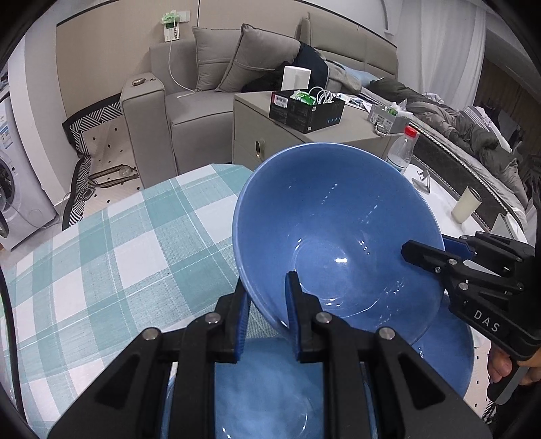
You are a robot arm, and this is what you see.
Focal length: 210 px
Is the spot at pixel 112,321 or the spot at pixel 197,149 the nearer one?
The spot at pixel 112,321

Is the spot at pixel 388,255 or the spot at pixel 163,99 the nearer one?
The spot at pixel 388,255

Is the spot at pixel 231,212 or the spot at pixel 394,236 the nearer one?
The spot at pixel 394,236

What depth does the camera see the spot at pixel 155,93 at?
Approx. 58.5 centimetres

How far are the spot at pixel 197,149 and the spot at pixel 112,321 from each other?
Approx. 85.5 centimetres

Give an estimate of the distance between the spot at pixel 231,212 and the spot at pixel 388,255.
Approx. 23.9 centimetres

